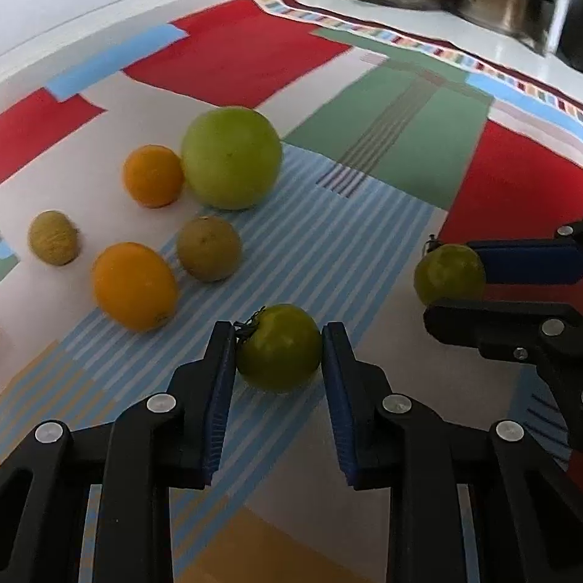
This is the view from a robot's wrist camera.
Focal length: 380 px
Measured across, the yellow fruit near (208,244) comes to 0.027 m.
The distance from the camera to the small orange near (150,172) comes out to 0.179 m.
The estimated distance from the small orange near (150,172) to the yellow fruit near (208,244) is 0.058 m.
